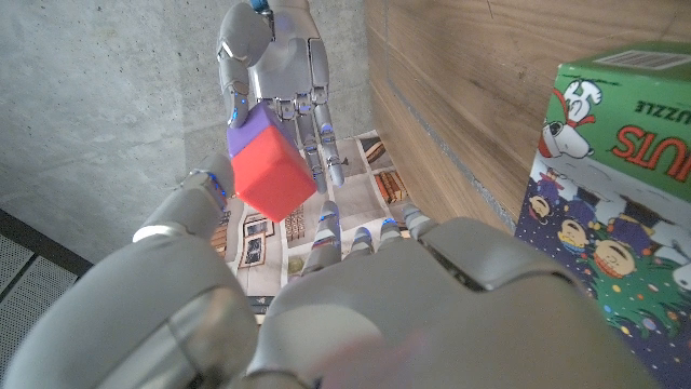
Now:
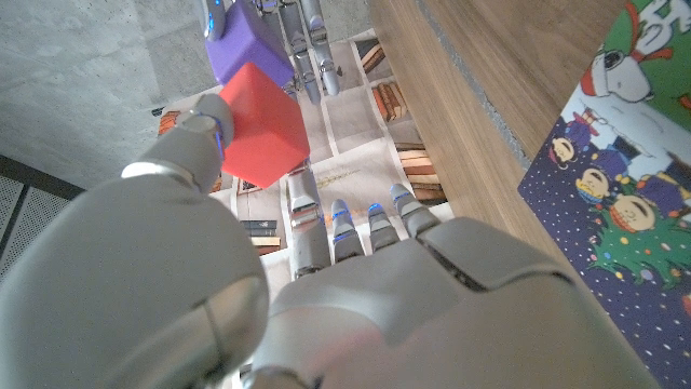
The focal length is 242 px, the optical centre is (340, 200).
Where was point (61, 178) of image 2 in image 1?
[69, 249]
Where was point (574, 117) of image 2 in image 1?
[541, 176]
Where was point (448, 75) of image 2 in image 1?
[439, 160]
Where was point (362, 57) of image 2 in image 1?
[365, 151]
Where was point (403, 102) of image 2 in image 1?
[403, 187]
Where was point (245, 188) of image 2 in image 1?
[247, 262]
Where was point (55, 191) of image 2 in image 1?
[60, 262]
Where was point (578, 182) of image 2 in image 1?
[559, 234]
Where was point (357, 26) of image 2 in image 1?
[362, 128]
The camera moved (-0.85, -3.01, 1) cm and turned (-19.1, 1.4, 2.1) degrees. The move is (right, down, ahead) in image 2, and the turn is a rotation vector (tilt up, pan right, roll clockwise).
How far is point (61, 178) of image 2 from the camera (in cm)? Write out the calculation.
In image 1: (69, 249)
Lens distortion: small
With the camera's turn undone = (69, 249) rotated by (19.1, -1.4, -2.1) degrees = (61, 178)
Parallax in x = 61 - 61 = 0 px, too small to triangulate
Depth: about 115.6 cm
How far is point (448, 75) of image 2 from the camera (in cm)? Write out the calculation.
In image 1: (439, 160)
Lens distortion: small, but non-square pixels can throw off triangulation
Depth: about 40.2 cm
